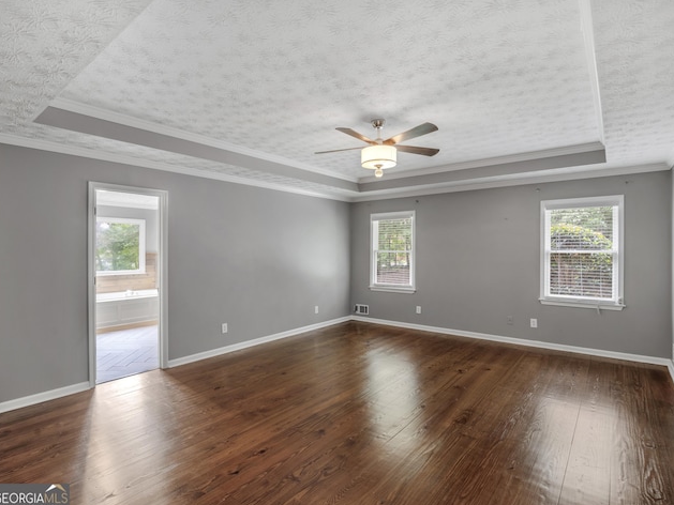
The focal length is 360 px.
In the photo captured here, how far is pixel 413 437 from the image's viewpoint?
275cm

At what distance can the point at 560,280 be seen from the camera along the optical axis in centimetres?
512

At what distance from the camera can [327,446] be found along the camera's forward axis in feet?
8.61

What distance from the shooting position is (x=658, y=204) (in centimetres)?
445

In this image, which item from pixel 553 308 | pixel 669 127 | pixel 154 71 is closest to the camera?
pixel 154 71

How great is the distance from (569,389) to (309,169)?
167 inches

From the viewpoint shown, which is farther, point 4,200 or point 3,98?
point 4,200

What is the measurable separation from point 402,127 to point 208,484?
134 inches

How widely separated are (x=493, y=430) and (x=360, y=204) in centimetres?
498

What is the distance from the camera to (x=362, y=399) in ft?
11.3

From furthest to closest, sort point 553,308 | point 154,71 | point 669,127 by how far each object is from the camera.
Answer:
point 553,308 → point 669,127 → point 154,71

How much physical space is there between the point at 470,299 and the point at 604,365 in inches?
75.4

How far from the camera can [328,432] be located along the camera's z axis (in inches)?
111

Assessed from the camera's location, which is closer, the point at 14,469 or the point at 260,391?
the point at 14,469

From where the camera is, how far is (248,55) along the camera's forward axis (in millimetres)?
2316

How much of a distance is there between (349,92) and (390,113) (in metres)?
0.58

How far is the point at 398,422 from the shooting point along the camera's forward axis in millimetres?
2991

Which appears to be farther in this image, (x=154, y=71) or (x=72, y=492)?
(x=154, y=71)

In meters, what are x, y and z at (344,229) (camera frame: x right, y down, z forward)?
(0.15, -0.46, 7.14)

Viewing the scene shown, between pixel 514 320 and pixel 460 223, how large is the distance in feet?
5.68

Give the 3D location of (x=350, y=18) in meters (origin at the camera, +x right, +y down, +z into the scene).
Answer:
(0.08, -1.27, 1.95)

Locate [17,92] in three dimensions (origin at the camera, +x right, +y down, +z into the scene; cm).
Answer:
(-210, -105, 235)

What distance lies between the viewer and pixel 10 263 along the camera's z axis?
324 cm
